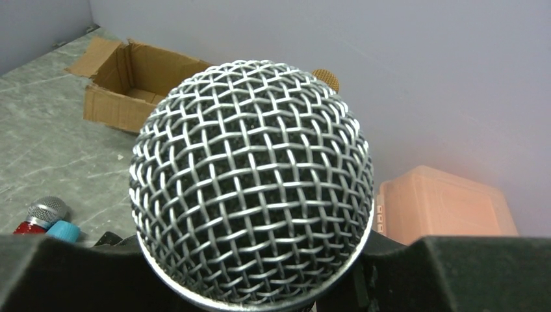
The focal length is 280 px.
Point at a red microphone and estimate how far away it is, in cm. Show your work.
Pixel: (49, 208)
Edge pixels: (30, 206), (48, 229)
Span in the image = sqrt((48 - 30)^2 + (229 - 206)^2) = 29 px
True span ≈ 4.6 cm
Depth = focal length * true span / span in the image = 280 * 4.6 / 29 = 44.4 cm
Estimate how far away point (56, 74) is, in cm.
64.4
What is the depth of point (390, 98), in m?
0.54
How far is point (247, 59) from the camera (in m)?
0.63
